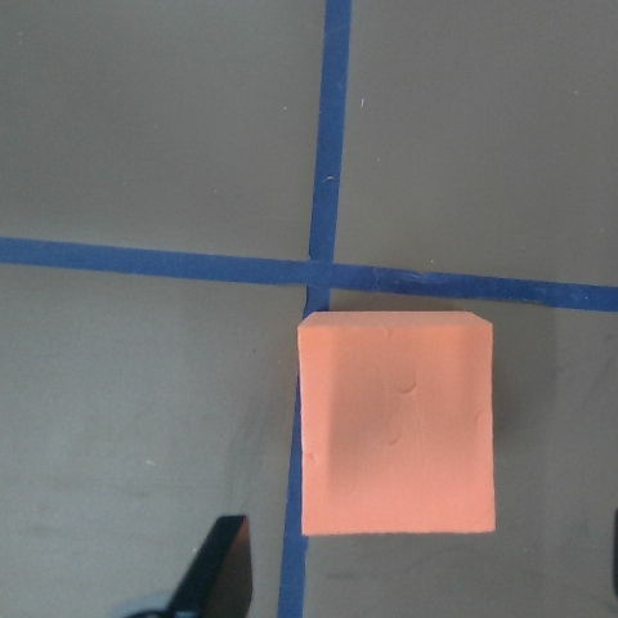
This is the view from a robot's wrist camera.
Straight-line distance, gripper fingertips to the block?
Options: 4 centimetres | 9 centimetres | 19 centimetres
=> 4 centimetres
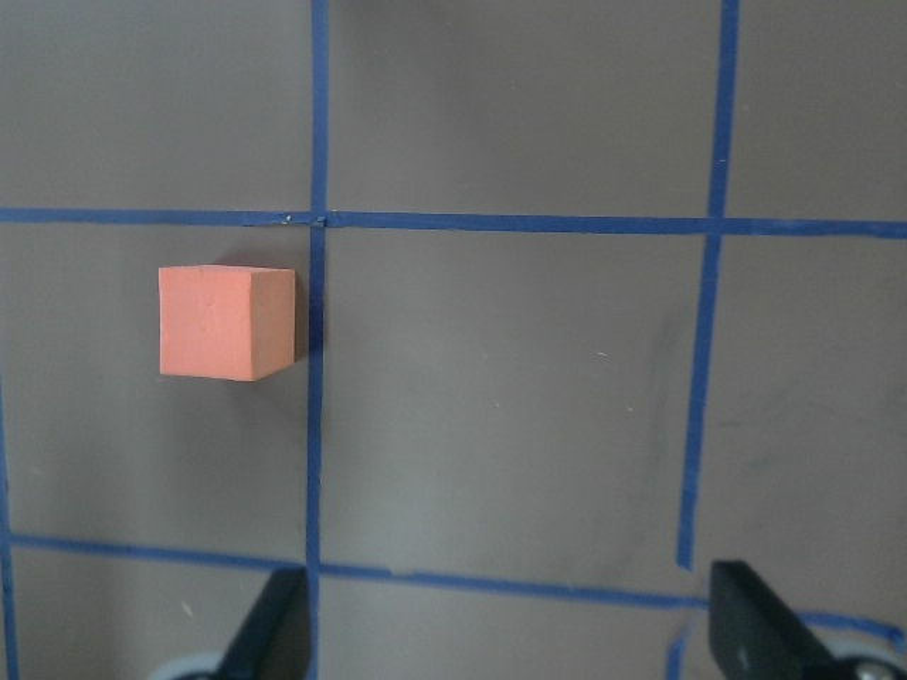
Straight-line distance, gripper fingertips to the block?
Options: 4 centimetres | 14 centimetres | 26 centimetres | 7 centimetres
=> 26 centimetres
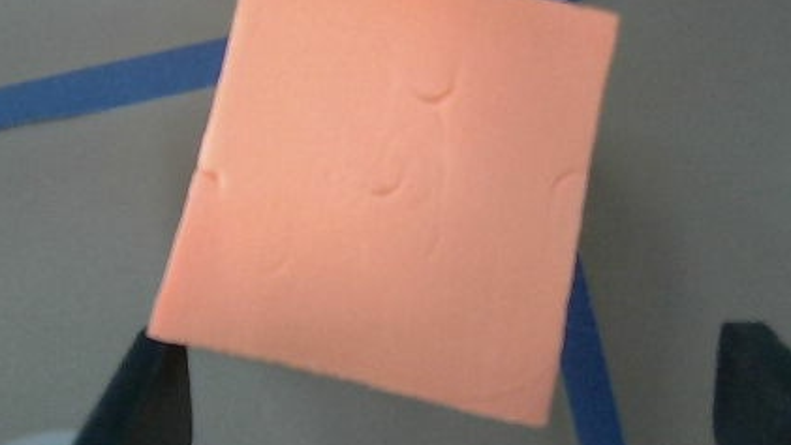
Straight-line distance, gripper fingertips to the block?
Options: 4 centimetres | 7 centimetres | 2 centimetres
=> 4 centimetres
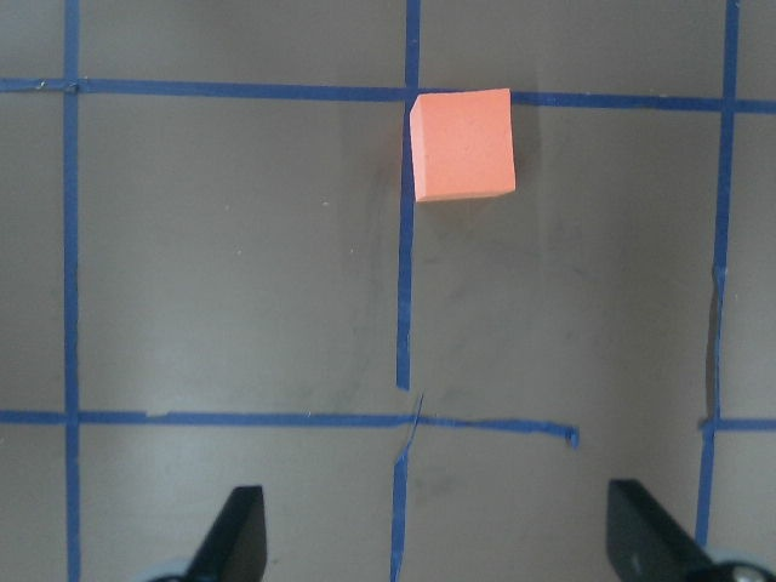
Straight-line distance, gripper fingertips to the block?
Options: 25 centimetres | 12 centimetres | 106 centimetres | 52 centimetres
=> 25 centimetres
